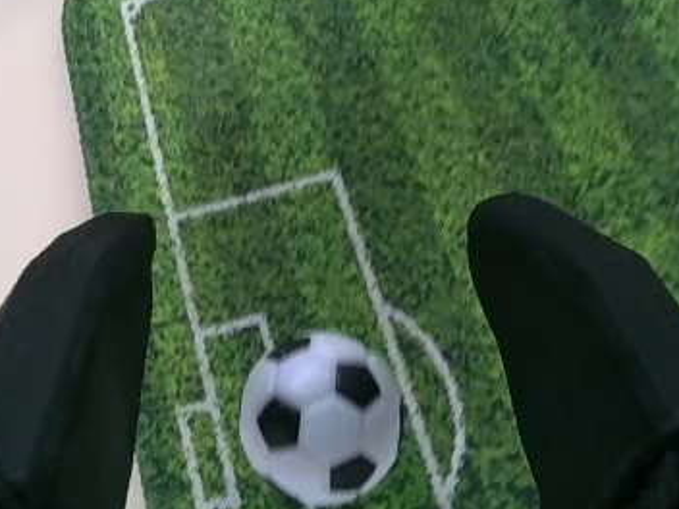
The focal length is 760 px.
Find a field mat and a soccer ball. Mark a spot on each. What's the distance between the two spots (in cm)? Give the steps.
Field mat: pixel (544, 56), depth ≈ 15.3 cm
Soccer ball: pixel (319, 417), depth ≈ 11.2 cm
Offset across the image ≈ 7.6 cm
Depth offset = 15.3 − 11.2 = 4.1 cm
Total distance = √(offset across the image² + depth offset²) = √(7.6² + 4.1²) = 8.6 cm
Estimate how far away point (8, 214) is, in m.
0.15
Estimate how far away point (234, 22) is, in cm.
16.5
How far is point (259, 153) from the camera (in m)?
0.15
